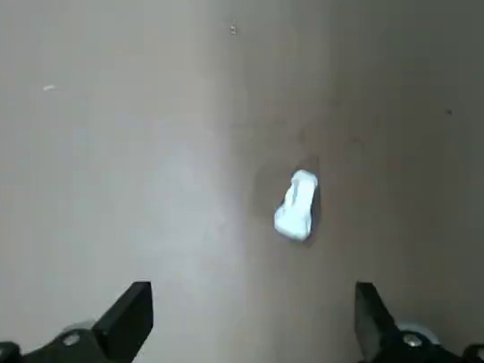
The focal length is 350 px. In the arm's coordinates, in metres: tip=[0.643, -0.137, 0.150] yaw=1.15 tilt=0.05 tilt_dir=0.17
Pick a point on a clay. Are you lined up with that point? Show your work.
Clay: at (297, 205)
Where the gripper would land: (262, 205)
Error right in the image ≈ 0.031 m
Error up in the image ≈ 0.002 m
Image right, in the arm's axes = (cos(yaw), sin(yaw)) = (cos(1.15), sin(1.15)) = (0.408, 0.913)
Image up, in the arm's axes = (-sin(yaw), cos(yaw)) = (-0.913, 0.408)
Move = error right · image right + error up · image up = 0.031 · (0.408, 0.913) + 0.002 · (-0.913, 0.408) = (0.011, 0.029) m
Goal = tip + move = (0.643, -0.137) + (0.011, 0.029) = (0.654, -0.108) m
Distance to move = √(0.011² + 0.029²) = 0.031 m
Lined up (within 0.02 m)? 0.031 ≥ 0.02, so no
